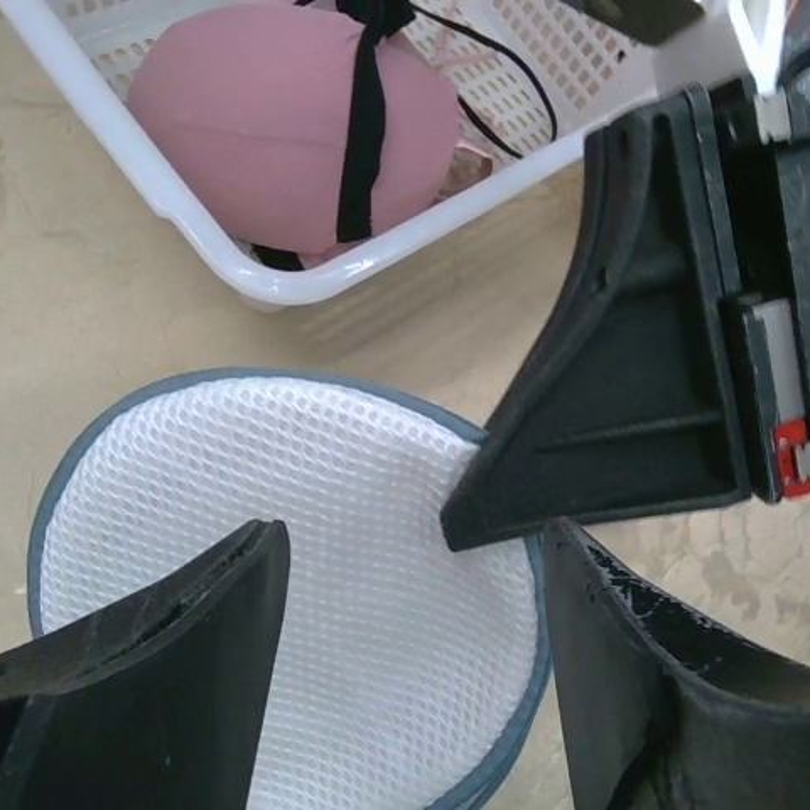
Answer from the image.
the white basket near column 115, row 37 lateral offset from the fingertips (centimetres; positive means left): +18.4
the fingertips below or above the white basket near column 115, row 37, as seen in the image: below
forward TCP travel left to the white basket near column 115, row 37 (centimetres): 35.2
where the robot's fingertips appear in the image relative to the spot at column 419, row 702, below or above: above
